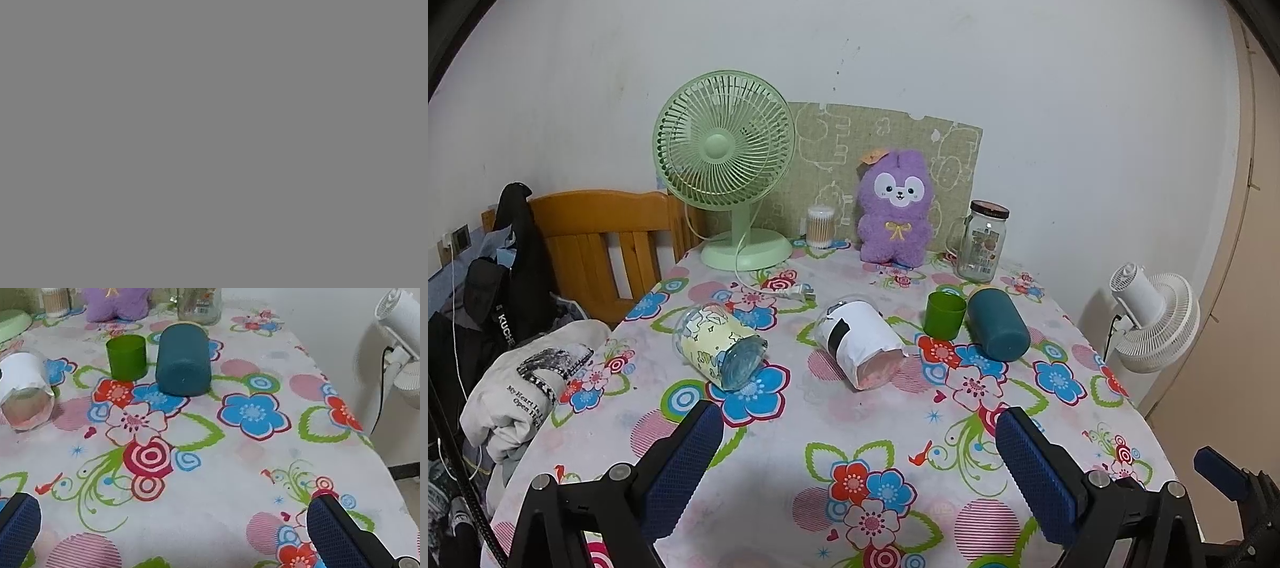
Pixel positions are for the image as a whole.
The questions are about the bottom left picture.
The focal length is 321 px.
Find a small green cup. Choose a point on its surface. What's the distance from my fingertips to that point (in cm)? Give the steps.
Where the fingertips would meet: at (175, 493), depth ≈ 12.9 cm
Small green cup: at (127, 356), depth ≈ 39.3 cm
Forward = object depth - fingertip depth = 39.3 - 12.9 = 26.4 cm
Right of the fingertips ≈ -5.8 cm
Down from the fingertips ≈ -9.7 cm
Straight-line distance = √(forward² + right² + down²) = √(26.4² + (-5.8)² + (-9.7)²) = 28.7 cm
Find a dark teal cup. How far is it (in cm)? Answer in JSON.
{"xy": [182, 359], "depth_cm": 35.6}
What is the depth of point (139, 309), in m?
0.585
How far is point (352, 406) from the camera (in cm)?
85.3
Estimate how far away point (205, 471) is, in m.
0.283
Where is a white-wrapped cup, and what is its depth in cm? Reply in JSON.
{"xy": [24, 388], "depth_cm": 29.7}
